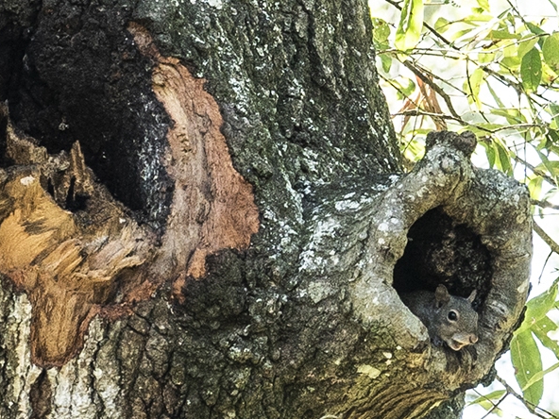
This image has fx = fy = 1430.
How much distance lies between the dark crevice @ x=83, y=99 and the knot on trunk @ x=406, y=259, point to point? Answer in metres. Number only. 0.31
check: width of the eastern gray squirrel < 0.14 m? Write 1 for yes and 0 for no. 1
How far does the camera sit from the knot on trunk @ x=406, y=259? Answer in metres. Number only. 1.23
